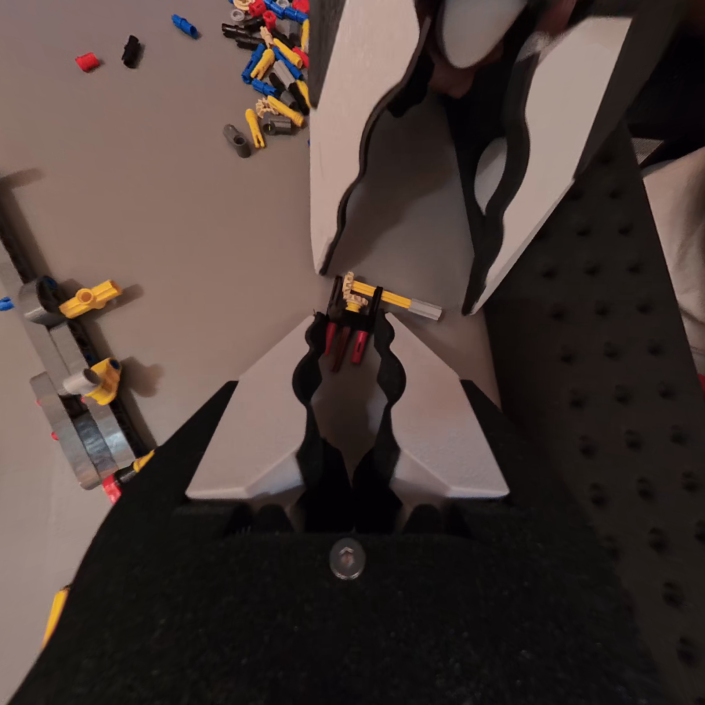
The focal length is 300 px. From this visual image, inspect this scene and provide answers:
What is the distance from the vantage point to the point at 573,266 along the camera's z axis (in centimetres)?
15.1

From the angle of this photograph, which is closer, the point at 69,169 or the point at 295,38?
the point at 69,169

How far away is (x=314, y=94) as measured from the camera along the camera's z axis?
4.00 inches

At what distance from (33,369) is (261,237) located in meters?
0.121

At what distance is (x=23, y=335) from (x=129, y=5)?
0.197 m

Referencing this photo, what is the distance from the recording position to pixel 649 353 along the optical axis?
14.7 centimetres

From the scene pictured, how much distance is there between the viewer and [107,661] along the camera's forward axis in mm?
39

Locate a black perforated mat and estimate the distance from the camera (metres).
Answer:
(591, 381), 0.141 metres

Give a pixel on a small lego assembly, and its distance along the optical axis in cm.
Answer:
(352, 316), 14.4 cm

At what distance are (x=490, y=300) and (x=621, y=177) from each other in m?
0.101

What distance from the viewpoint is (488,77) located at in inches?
6.49

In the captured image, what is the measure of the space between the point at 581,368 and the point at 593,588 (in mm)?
120

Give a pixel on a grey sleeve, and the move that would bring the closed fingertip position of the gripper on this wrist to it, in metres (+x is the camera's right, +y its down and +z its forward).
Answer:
(425,308), offset (0.036, -0.007, -0.006)

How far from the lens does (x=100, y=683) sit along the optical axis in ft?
0.124

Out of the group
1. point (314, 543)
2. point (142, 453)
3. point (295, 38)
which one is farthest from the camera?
point (295, 38)

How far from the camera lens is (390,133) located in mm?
176

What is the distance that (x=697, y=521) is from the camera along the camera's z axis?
0.442 feet

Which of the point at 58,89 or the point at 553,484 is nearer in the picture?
the point at 553,484

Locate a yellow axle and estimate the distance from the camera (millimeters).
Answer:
(389, 295), 146 millimeters

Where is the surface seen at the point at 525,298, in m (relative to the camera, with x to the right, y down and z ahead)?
(0.086, -0.027, 0.148)

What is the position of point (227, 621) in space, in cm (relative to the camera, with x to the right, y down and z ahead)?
(-1.8, 3.9, 4.3)
